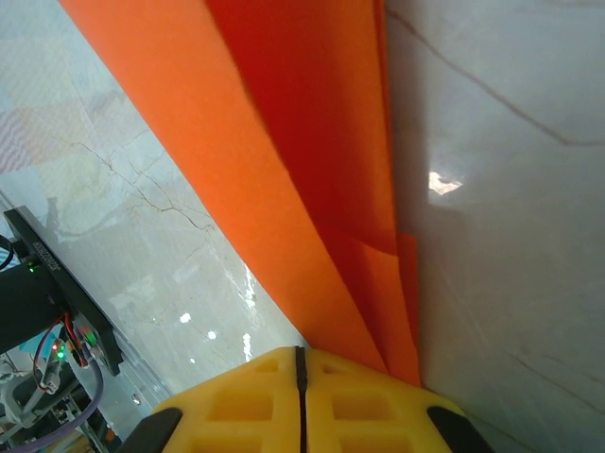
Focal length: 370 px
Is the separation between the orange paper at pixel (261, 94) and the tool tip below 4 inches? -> Yes
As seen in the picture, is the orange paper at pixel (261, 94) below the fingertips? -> No
